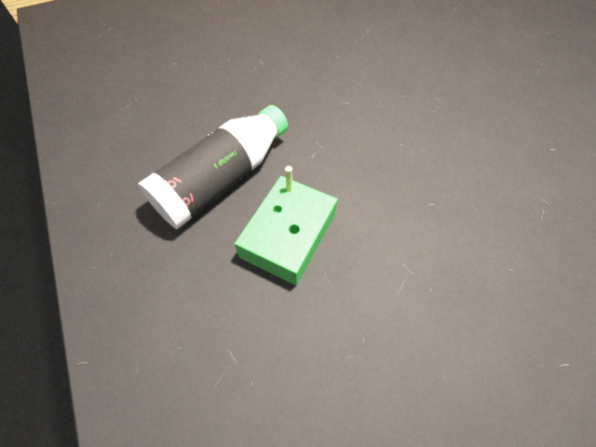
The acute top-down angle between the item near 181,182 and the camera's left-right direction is 48 deg.
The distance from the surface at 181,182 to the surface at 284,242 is 10 centimeters.
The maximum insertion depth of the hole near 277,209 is 1 centimeter.
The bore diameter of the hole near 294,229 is 1 centimeter.
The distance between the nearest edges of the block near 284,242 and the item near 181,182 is 3 centimeters.
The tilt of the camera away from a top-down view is 31 deg.
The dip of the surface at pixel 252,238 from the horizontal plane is 0 deg.
